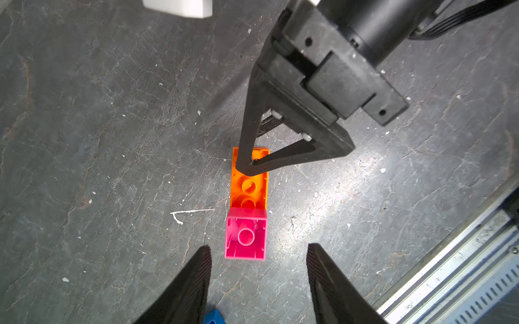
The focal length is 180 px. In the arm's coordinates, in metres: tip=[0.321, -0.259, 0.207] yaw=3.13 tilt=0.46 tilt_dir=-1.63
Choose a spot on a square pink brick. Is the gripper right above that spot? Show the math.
Square pink brick: at (245, 235)
Spot straight below the gripper: (257, 224)
Offset right in the picture ≈ -0.010 m
Offset up in the picture ≈ -0.007 m
Picture right, in the arm's axes = (cos(yaw), sin(yaw)) = (cos(3.13), sin(3.13)) = (-1.000, 0.012)
Picture up, in the arm's axes = (-sin(yaw), cos(yaw)) = (-0.012, -1.000)
Move = offset right × picture right + offset up × picture up = -0.010 × (-1.000, 0.012) + (-0.007) × (-0.012, -1.000) = (0.010, 0.007) m
Goal = tip + move = (0.321, -0.259) + (0.010, 0.007) = (0.331, -0.252) m
Length of the move = √(0.010² + 0.007²) = 0.012 m
Lined up (within 0.02 m)? 0.012 < 0.02, so yes
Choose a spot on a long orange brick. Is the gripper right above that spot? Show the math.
Long orange brick: at (249, 185)
Spot straight below the gripper: (257, 224)
Offset right in the picture ≈ -0.007 m
Offset up in the picture ≈ 0.026 m
Picture right, in the arm's axes = (cos(yaw), sin(yaw)) = (cos(3.13), sin(3.13)) = (-1.000, 0.012)
Picture up, in the arm's axes = (-sin(yaw), cos(yaw)) = (-0.012, -1.000)
Move = offset right × picture right + offset up × picture up = -0.007 × (-1.000, 0.012) + 0.026 × (-0.012, -1.000) = (0.007, -0.026) m
Goal = tip + move = (0.321, -0.259) + (0.007, -0.026) = (0.328, -0.285) m
Length of the move = √(0.007² + (-0.026)²) = 0.027 m
Lined up (within 0.02 m)? 0.027 ≥ 0.02, so no
